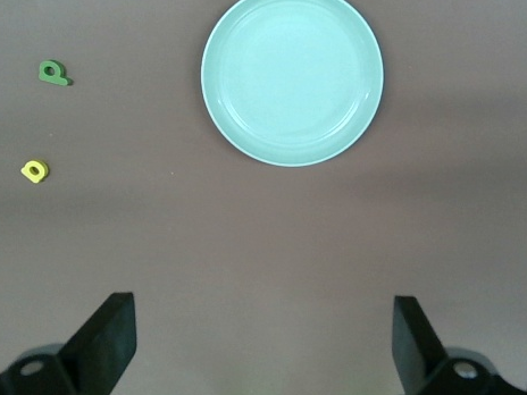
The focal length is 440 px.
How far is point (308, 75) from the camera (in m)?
0.498
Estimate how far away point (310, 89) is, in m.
0.502
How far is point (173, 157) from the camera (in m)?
0.526
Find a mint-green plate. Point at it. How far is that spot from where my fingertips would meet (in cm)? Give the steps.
Where the fingertips would meet: at (268, 305), depth ≈ 16.4 cm
Mint-green plate: at (292, 64), depth ≈ 49.4 cm
Ahead = object depth − fingertip depth = 49.4 − 16.4 = 33.0 cm
Right of the fingertips ≈ 0.6 cm
Down from the fingertips ≈ -15.2 cm
Distance = √(ahead² + right² + down²) = √(33.0² + 0.6² + (-15.2)²) = 36.3 cm
